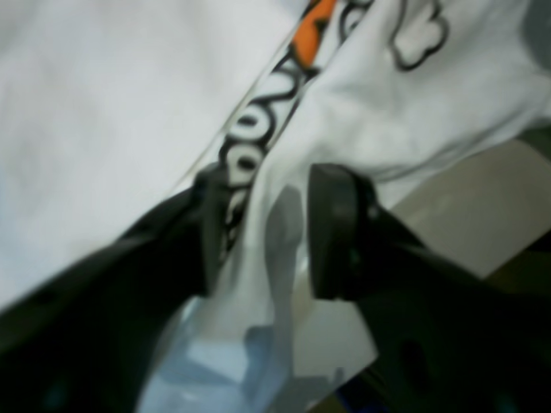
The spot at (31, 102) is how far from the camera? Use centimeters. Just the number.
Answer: 13.3
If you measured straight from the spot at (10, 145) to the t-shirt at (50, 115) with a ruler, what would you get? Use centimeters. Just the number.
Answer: 2.1
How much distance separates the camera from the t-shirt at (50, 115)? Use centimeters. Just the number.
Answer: 13.5
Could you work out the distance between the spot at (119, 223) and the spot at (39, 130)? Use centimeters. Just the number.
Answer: 5.1
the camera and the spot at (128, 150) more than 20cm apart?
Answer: No
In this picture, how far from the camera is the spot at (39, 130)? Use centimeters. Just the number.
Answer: 13.5
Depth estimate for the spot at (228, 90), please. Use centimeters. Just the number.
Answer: 15.3
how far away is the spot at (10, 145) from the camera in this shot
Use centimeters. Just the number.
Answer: 13.2
